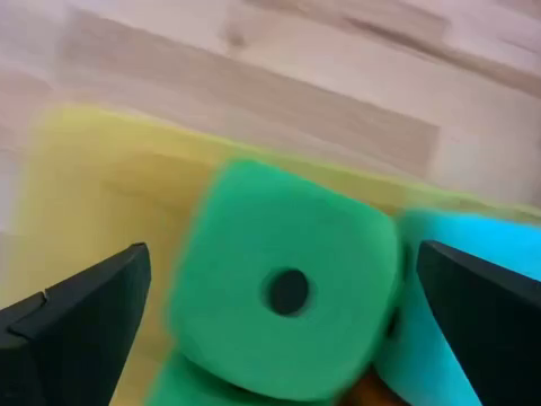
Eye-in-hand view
**Is it false that the teal die at pixel (516, 246) sits left of the photo's centre?**
yes

**To place a cup beside the top green die at pixel (284, 283) on the side away from the teal die at pixel (516, 246), should it go left or right of the top green die at pixel (284, 283) in the image?**
left

